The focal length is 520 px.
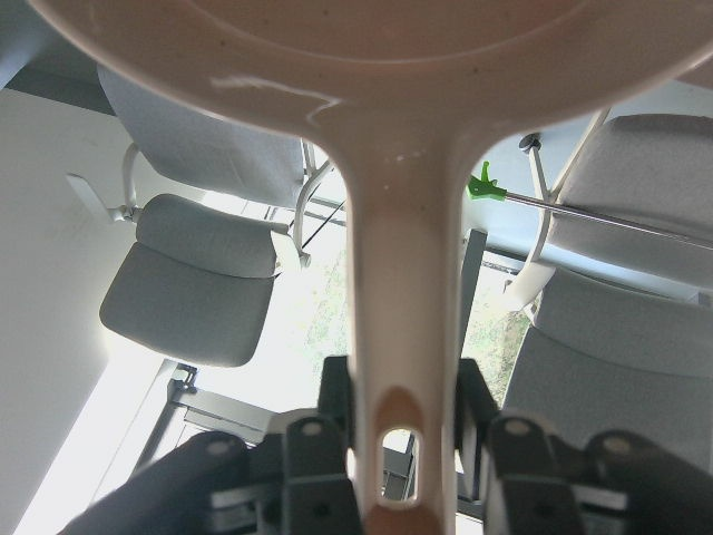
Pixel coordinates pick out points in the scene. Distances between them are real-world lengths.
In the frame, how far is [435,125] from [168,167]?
64.78 inches

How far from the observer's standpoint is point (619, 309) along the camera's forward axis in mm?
1159

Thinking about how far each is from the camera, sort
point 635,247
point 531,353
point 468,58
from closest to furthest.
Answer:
point 468,58
point 635,247
point 531,353

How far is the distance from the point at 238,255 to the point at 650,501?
63.75 inches

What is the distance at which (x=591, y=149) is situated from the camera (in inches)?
41.05

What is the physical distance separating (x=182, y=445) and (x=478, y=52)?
13.4cm

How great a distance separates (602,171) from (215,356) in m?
1.25

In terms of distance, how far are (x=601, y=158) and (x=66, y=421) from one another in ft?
5.99

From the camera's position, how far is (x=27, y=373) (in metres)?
1.80

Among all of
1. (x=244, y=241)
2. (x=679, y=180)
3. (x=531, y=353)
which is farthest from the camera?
(x=244, y=241)

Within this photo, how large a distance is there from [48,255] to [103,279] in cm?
23.1

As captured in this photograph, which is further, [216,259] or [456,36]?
[216,259]

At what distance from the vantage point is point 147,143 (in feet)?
5.07

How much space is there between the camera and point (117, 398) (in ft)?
6.87

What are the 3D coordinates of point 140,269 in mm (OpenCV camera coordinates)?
(-756, 10, 1767)

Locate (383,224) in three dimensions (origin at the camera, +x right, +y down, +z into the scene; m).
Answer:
(0.006, -0.011, 0.134)

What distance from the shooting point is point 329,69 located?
0.511ft

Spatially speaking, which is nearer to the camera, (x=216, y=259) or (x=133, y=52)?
(x=133, y=52)

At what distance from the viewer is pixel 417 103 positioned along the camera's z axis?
14.3 cm

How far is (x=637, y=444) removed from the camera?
0.10 metres

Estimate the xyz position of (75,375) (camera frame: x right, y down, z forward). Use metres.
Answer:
(-1.024, 0.389, 1.840)

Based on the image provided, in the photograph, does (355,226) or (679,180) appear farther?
(679,180)

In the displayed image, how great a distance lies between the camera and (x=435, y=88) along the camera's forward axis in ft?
0.49
